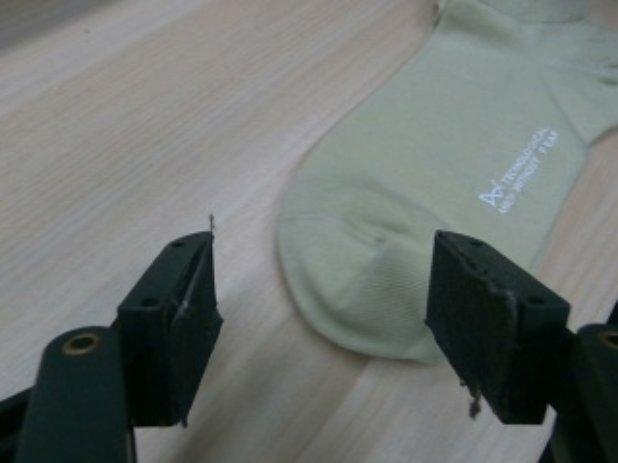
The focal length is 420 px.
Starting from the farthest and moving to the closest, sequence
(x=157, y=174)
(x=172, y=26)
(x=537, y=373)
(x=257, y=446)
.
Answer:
(x=172, y=26)
(x=157, y=174)
(x=257, y=446)
(x=537, y=373)

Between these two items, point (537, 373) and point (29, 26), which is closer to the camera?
point (537, 373)

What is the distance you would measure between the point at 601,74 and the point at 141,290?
0.724ft

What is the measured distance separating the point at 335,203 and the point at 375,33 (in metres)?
0.091

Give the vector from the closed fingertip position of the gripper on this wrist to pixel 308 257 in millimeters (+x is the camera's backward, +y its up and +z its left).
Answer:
(-18, -1, 5)

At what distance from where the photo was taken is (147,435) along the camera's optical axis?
0.102 meters

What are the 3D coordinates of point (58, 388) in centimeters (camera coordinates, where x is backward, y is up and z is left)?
(-5.4, -2.1, 3.3)

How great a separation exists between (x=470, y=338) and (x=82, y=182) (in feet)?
0.392

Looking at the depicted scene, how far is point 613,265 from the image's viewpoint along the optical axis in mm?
149

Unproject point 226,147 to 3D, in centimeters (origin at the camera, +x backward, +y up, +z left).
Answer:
(-14.5, 2.9, 2.9)

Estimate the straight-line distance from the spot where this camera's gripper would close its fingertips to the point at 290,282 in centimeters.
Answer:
1.9

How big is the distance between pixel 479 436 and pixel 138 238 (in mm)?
113

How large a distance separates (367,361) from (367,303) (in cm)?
1.7

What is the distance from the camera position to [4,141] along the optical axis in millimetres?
132

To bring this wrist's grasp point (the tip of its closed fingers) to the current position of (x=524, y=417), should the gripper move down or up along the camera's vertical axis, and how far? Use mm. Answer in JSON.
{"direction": "down", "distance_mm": 24}

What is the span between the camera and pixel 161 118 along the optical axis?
5.74 inches

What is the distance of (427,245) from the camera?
0.460 ft

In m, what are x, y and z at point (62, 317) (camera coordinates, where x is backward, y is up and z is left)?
(-0.111, -0.023, 0.067)

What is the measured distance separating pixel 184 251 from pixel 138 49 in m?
0.113

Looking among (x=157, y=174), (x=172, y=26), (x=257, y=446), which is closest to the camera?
(x=257, y=446)

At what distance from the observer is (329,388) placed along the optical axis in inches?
4.52

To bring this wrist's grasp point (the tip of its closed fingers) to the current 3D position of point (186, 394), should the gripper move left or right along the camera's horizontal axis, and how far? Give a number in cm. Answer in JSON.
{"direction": "left", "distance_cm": 2.7}

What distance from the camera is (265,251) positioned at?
0.427ft

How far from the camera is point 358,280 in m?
0.131

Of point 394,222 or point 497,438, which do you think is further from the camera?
point 394,222

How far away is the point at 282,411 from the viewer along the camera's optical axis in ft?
0.362

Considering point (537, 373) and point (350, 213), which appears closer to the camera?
point (537, 373)
